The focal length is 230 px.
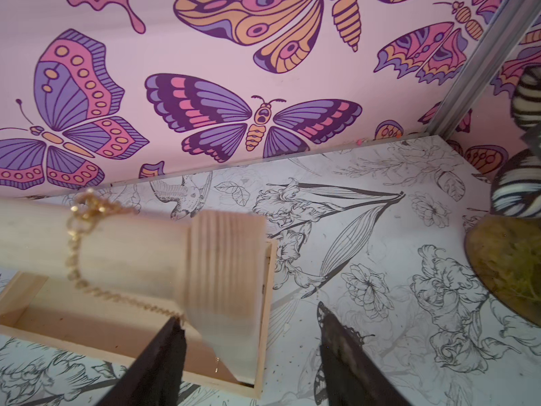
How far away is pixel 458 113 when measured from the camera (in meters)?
0.49

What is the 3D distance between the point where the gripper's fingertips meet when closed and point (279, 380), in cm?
18.9

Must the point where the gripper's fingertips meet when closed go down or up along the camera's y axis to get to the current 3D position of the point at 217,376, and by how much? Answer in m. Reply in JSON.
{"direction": "down", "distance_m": 0.118}

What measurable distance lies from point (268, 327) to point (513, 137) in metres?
0.50

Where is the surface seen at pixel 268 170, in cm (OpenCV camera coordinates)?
(-0.5, -5.6, 42.1)

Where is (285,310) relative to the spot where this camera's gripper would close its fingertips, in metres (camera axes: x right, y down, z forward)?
(0.025, 0.071, 0.185)

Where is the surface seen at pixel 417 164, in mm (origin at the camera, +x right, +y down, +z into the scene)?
(269, -67, 451)

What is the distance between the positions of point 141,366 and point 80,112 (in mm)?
388

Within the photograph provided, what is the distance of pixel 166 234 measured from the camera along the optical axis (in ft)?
0.16

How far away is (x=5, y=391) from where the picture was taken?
21.1 centimetres

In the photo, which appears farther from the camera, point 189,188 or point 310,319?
point 189,188

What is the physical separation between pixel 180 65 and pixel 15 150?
29.2 centimetres

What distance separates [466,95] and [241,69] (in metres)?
0.43

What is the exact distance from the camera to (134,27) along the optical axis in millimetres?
267

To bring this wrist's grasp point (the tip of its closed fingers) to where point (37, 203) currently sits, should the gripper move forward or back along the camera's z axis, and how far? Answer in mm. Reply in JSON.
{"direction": "back", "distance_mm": 41}

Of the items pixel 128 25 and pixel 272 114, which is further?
pixel 272 114

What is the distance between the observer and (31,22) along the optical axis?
236 mm

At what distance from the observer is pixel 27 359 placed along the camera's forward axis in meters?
0.23

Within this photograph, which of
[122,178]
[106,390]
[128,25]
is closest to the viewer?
[106,390]

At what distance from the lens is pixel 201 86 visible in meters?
0.34

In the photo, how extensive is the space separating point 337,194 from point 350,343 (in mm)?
332

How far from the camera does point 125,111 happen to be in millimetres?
330

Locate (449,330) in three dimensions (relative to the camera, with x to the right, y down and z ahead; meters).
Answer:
(0.201, 0.136, 0.282)

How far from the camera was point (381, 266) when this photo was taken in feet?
1.06

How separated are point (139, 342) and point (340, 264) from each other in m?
0.26

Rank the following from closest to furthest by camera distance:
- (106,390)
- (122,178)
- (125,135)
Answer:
(106,390) < (125,135) < (122,178)

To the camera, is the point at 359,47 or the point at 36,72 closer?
the point at 36,72
